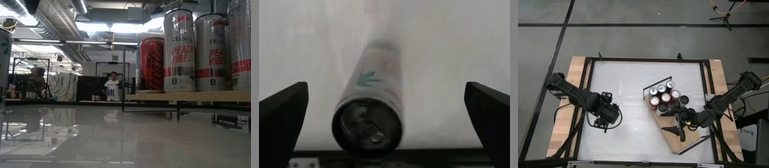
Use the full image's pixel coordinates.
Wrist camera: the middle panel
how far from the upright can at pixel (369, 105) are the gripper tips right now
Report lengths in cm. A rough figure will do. about 5 centimetres
